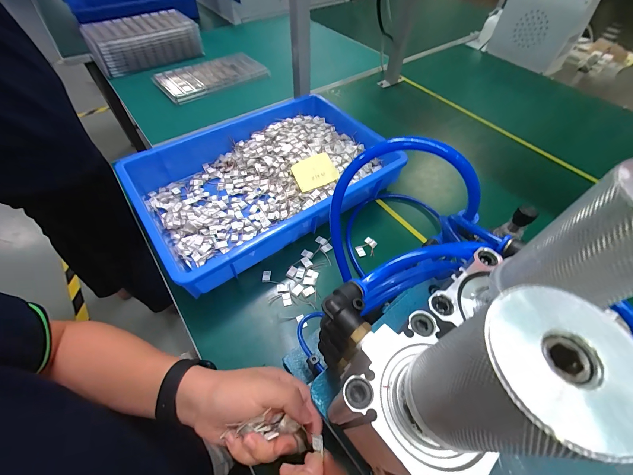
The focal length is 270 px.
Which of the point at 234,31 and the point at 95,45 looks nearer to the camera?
the point at 95,45

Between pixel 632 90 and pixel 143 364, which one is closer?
pixel 143 364

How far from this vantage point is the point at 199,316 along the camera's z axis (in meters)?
0.39

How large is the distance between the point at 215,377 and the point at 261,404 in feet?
0.20

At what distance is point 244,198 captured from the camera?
0.52 meters

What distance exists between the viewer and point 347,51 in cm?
107.8

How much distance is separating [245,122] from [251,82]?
322 millimetres

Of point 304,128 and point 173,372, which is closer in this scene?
point 173,372

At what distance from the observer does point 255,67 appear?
0.79 m

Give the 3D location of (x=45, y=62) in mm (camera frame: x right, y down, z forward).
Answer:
(-557, -360, 564)

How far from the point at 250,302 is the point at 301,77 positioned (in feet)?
1.98

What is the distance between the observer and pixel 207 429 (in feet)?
0.89

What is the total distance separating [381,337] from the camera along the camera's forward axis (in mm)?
117

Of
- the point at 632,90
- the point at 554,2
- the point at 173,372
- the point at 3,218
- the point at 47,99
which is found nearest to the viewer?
the point at 173,372

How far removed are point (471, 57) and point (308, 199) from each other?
0.98m

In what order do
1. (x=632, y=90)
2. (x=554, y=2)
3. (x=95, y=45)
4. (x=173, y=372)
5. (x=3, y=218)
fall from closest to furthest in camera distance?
(x=173, y=372), (x=95, y=45), (x=554, y=2), (x=632, y=90), (x=3, y=218)

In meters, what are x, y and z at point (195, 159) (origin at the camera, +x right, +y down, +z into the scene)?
(-0.247, -0.160, 0.561)

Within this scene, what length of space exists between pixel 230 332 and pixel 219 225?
0.19 metres

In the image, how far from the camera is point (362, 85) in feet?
2.70

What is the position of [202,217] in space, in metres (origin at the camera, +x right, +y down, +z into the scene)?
(-0.202, -0.036, 0.487)

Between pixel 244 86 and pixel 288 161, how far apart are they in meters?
0.45

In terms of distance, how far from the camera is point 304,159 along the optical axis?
53.0 centimetres

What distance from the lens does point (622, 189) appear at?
0.230 feet
